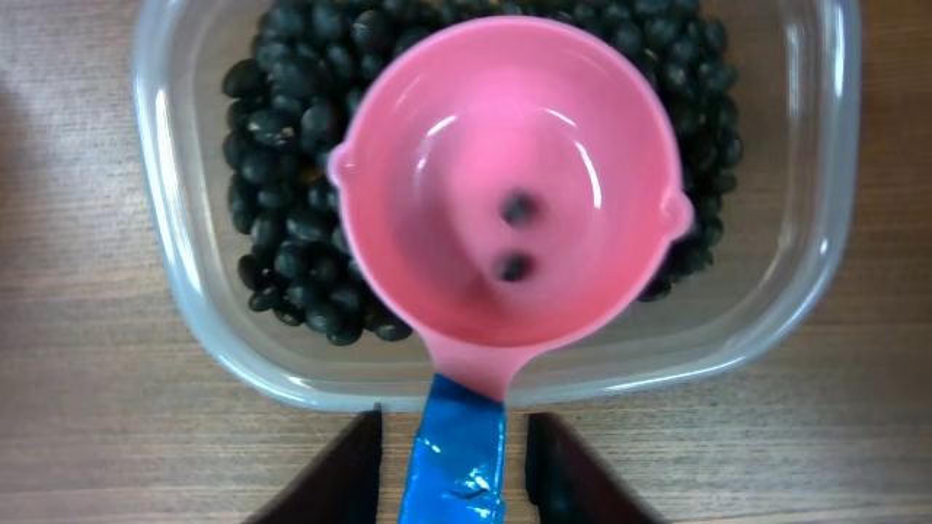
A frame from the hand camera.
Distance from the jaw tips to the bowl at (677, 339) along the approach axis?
About 27 millimeters
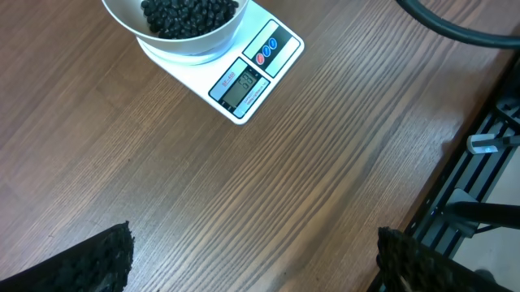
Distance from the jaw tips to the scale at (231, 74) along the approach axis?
About 279 millimeters
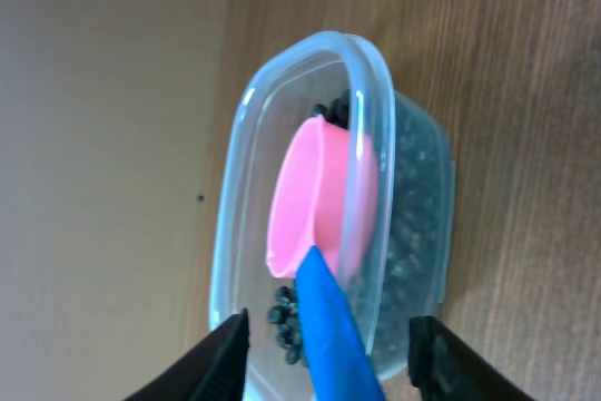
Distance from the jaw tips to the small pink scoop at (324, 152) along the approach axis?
About 62 millimeters
